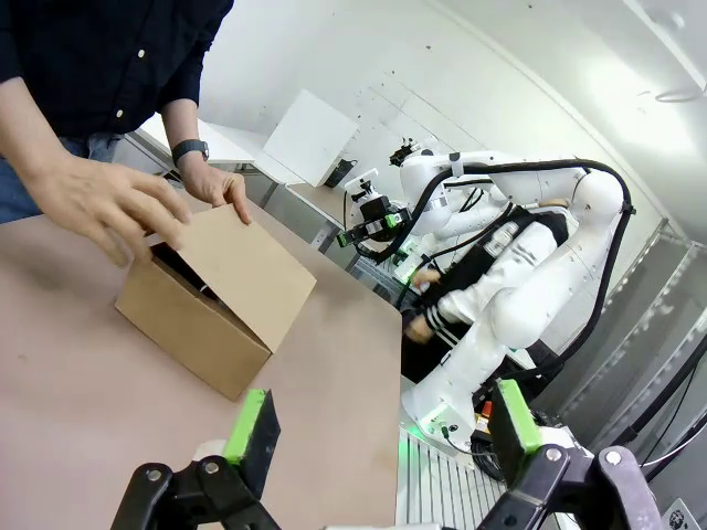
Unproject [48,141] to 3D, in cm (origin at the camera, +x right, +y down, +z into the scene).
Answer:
(-28.7, -12.1, 28.3)

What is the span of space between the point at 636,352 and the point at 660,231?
139.6 cm

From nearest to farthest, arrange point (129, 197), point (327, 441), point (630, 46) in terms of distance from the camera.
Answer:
point (129, 197) → point (327, 441) → point (630, 46)

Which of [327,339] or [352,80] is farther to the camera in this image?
[352,80]

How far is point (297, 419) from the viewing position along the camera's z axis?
0.464 metres

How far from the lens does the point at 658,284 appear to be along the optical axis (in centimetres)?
275.6

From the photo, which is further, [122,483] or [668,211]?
[668,211]

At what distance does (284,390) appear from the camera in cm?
49.5

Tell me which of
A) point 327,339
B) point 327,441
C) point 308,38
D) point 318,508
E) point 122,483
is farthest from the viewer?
point 308,38

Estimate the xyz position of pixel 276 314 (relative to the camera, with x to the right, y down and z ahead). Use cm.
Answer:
(-8.9, 5.0, 45.4)

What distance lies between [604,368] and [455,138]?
2330 millimetres

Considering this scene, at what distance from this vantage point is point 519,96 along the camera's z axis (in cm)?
294.1

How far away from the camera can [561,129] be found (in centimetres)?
296.8

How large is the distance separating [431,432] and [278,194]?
2697 millimetres

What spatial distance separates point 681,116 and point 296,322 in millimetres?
2853

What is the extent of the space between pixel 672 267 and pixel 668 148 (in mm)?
1045

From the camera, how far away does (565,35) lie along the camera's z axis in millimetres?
2154

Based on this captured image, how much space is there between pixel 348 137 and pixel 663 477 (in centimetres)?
302.1

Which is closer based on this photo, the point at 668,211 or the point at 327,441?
the point at 327,441

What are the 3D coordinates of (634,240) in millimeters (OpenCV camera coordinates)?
(2717, -301, 3206)

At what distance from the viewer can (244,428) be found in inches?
4.39

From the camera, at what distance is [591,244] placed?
2.410ft

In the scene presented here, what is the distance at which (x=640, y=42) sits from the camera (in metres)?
1.663
